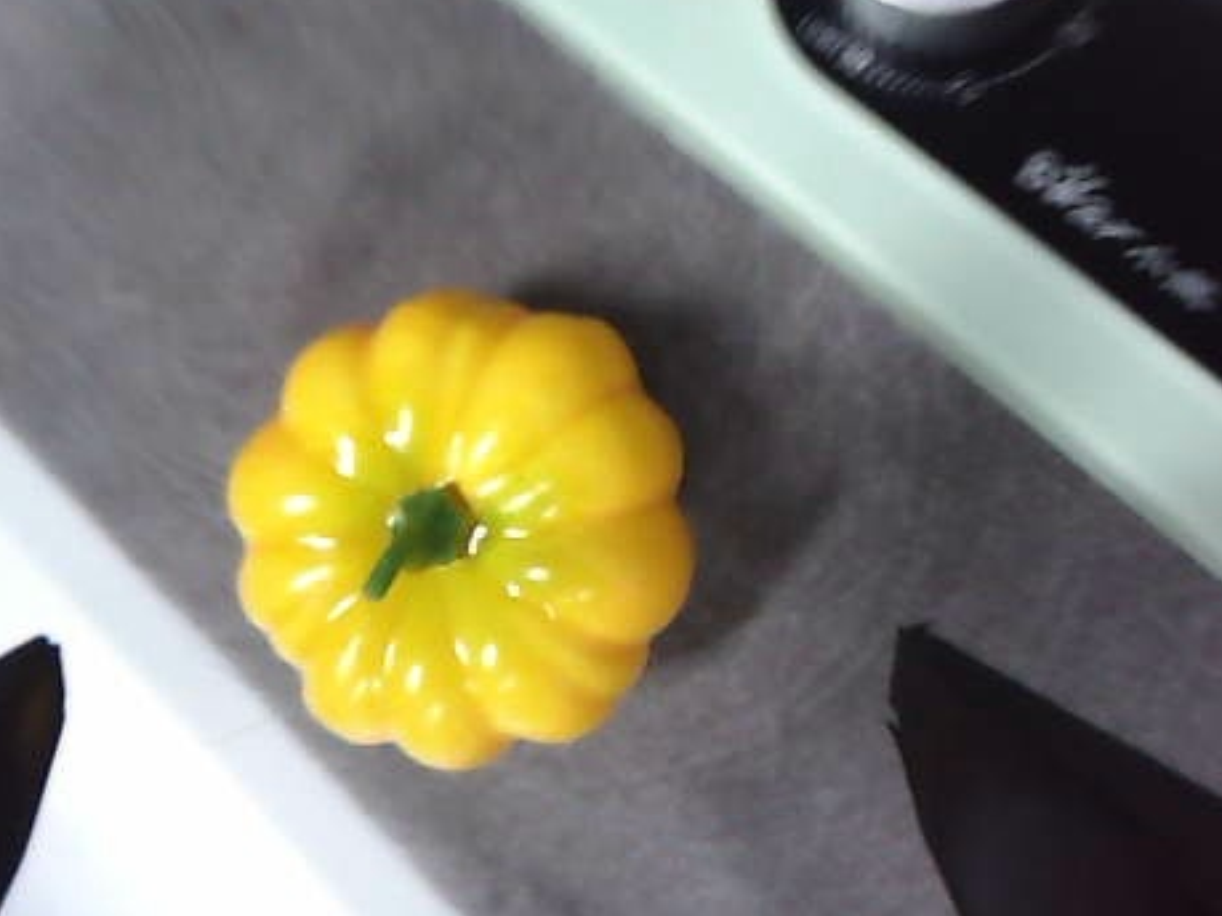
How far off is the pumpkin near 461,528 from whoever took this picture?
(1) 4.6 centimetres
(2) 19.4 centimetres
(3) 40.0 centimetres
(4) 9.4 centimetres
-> 2
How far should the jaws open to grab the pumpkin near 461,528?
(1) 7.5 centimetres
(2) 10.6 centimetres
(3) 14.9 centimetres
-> 1
